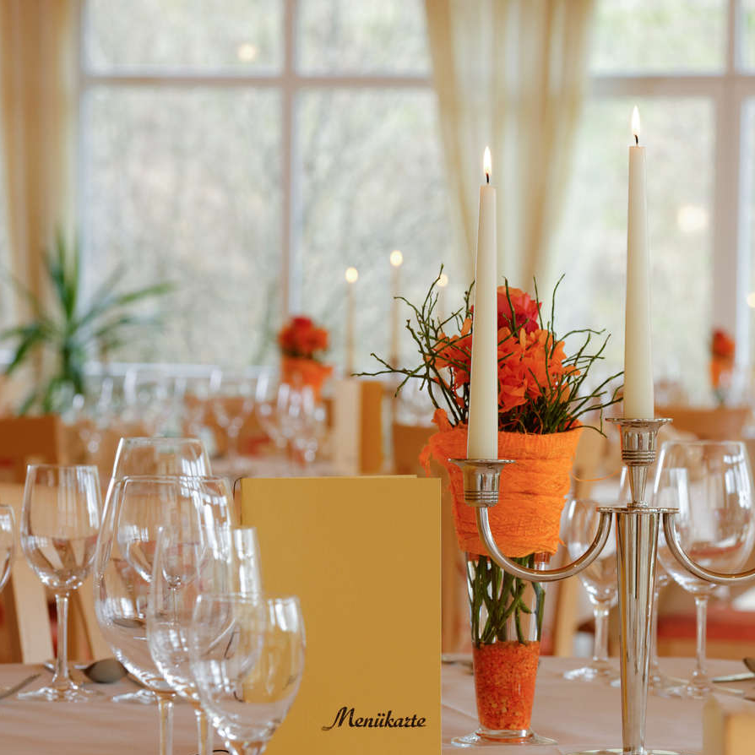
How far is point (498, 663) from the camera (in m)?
2.078
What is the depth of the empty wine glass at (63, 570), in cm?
219.1
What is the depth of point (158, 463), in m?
2.298
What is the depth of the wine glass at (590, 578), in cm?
234.4
